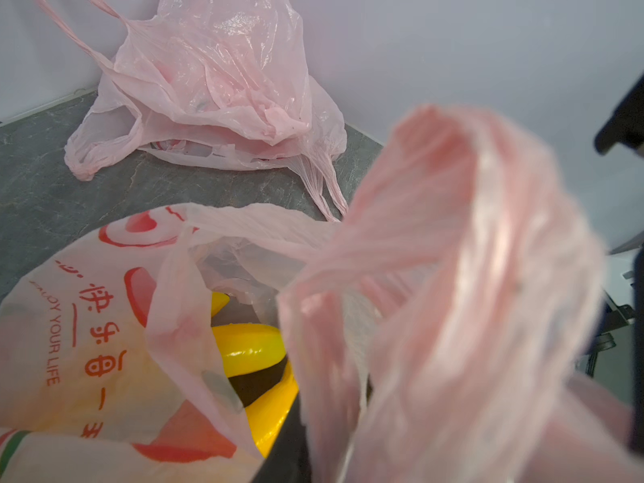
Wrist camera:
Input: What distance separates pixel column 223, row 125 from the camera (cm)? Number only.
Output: 38.7
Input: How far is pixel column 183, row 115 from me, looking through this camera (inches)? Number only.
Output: 15.2
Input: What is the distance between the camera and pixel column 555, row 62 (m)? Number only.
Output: 0.418
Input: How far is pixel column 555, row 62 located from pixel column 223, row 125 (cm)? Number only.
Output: 53.6
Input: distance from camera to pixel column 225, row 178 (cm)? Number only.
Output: 42.8
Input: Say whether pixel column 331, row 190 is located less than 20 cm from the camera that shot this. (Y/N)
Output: N.
